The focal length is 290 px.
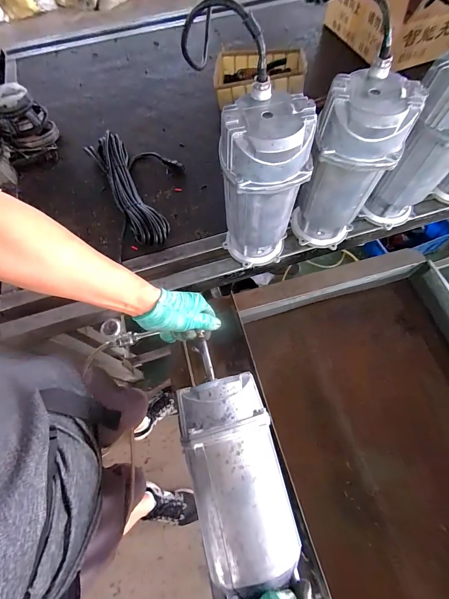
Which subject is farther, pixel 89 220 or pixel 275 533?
pixel 89 220

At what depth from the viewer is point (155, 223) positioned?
0.614 m

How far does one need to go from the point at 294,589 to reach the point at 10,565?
29.8 centimetres

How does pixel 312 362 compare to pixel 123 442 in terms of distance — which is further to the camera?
pixel 123 442

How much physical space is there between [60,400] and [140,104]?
33.19 inches

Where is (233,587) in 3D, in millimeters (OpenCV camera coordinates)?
(10, 329, 338)

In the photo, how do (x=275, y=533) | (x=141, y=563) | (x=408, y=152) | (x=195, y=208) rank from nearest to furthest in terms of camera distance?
(x=275, y=533), (x=408, y=152), (x=195, y=208), (x=141, y=563)

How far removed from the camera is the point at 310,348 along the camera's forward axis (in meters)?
0.705

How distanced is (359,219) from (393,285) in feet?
0.606

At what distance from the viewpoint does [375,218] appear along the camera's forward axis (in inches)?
25.28

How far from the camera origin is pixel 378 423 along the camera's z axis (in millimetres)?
614

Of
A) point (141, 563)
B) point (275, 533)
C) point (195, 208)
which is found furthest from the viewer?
point (141, 563)

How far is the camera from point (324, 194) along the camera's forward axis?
0.493m

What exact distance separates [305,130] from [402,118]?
0.423 ft

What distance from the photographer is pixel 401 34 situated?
765 mm

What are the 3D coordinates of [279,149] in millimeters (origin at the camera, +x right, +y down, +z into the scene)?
(68, -188, 351)

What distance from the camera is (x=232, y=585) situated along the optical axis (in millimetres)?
340

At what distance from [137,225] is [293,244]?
0.345m

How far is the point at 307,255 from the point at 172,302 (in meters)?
0.354

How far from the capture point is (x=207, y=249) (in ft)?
2.069

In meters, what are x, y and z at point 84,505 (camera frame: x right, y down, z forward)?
(-0.176, 0.258, 0.365)

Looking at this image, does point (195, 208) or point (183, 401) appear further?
point (195, 208)

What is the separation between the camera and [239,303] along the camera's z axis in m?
0.587
